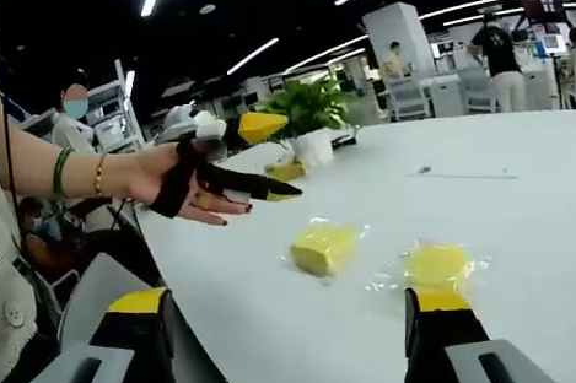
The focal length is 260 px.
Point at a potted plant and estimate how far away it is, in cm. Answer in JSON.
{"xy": [311, 116], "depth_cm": 87.6}
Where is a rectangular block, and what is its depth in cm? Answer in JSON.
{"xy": [323, 248], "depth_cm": 37.7}
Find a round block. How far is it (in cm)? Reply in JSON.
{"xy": [439, 263], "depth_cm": 25.4}
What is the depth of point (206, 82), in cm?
572.5
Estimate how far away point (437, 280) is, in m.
0.23
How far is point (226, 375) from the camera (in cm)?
24.2
